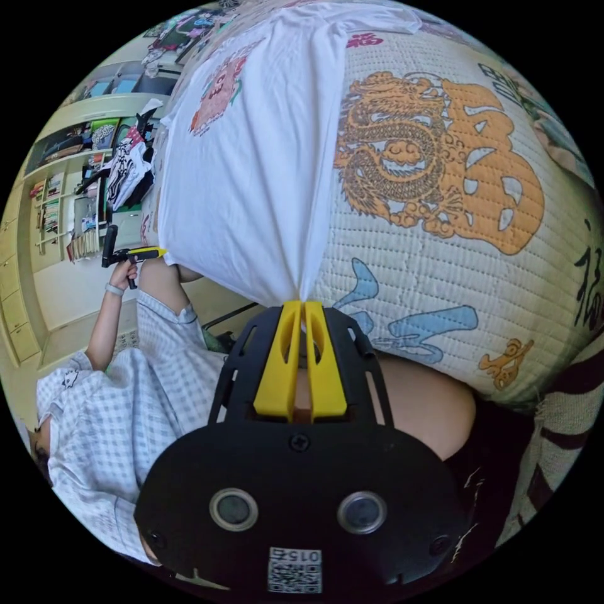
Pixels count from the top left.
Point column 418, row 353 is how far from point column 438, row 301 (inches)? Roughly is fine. about 2 in
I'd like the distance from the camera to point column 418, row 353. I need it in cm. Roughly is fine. about 12 cm
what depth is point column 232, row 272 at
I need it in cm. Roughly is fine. about 25 cm
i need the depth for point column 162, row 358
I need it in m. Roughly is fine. about 0.26 m
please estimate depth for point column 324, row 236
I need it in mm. about 139 mm
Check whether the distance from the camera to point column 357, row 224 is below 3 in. no
